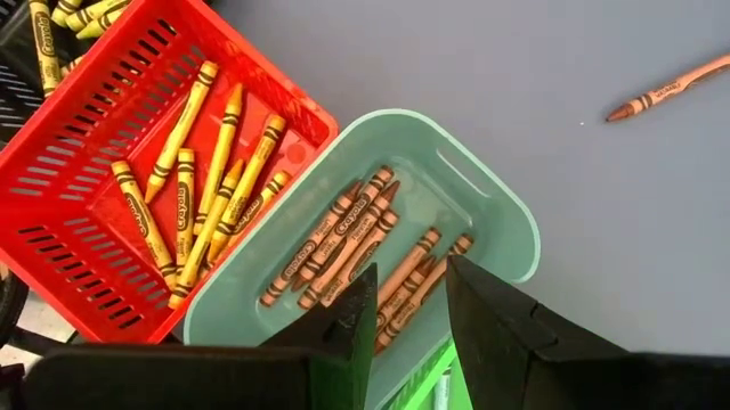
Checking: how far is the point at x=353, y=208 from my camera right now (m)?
0.210 m

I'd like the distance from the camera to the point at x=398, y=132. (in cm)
17.9 cm

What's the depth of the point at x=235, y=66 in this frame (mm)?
198 mm

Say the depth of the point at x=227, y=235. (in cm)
20.8 cm

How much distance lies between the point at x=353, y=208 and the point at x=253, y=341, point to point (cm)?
9.2 cm

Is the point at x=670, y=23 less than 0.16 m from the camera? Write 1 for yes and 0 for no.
0

